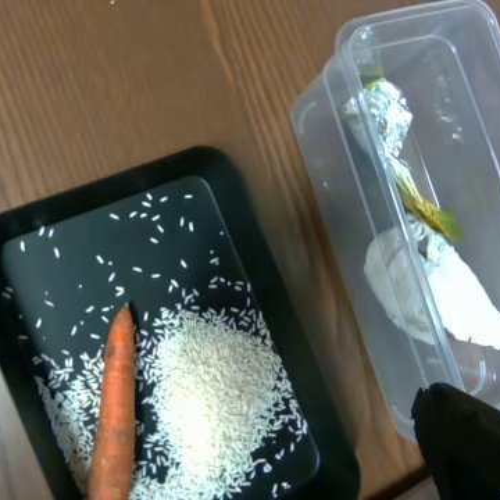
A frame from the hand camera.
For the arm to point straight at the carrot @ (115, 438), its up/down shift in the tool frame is 0.16 m down.
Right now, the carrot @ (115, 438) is 0.22 m from the gripper tips.
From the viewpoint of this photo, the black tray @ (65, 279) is 0.31 m away.
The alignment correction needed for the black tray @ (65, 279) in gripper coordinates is 0.09 m left and 0.08 m down.
